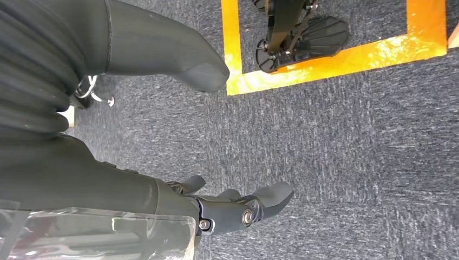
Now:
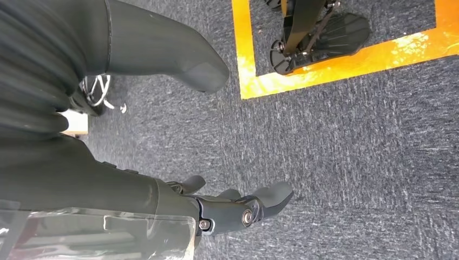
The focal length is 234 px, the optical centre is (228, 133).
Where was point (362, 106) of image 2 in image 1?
[340, 105]
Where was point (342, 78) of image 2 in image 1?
[323, 78]
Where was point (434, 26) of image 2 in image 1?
[406, 32]
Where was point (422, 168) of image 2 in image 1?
[391, 164]
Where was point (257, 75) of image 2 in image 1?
[244, 72]
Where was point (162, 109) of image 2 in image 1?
[150, 103]
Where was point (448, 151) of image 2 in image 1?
[414, 149]
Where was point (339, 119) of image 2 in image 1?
[318, 117]
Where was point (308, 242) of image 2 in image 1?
[287, 234]
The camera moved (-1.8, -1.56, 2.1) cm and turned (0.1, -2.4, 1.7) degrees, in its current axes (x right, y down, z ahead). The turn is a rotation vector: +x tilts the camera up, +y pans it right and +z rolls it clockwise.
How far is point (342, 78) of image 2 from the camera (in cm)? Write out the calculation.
Same point in image 1: (323, 78)
Lens distortion: small
Corrected for the turn = (323, 78) rotated by (-0.1, 2.4, -1.7) degrees = (333, 74)
Shift in x = 333 − 342 = -9 px, too small to triangulate
Estimated depth ≈ 61.9 cm
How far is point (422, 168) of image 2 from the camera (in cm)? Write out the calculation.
Same point in image 1: (391, 164)
Lens distortion: small
Corrected for the turn = (391, 164) rotated by (-0.1, 2.4, -1.7) degrees = (407, 160)
Shift in x = 407 − 422 = -15 px
Pixels from centre = 407 − 228 = 179 px
Depth = (focal length × move right − pixels from centre × move ahead) ÷ shift = (234 × (-1.8) − 179 × 2.1) ÷ (-15) = (-421.2 − 375.9) ÷ (-15) = -797.1 ÷ (-15) = 53.1 cm
